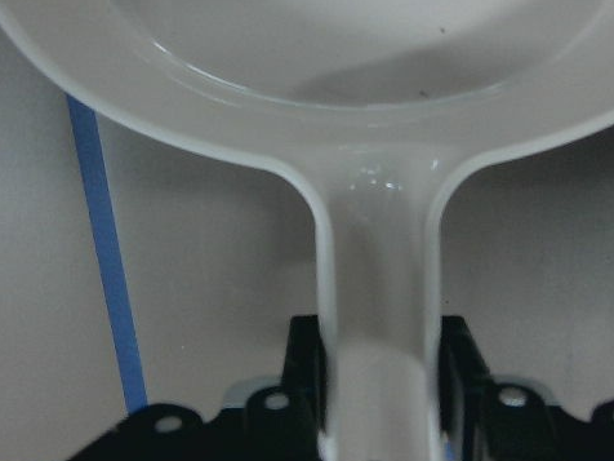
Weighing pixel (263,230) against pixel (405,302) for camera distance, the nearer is pixel (405,302).
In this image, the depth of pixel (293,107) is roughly 0.205 metres.
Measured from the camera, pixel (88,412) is 0.277 metres away.
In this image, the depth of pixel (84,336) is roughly 0.264 metres.
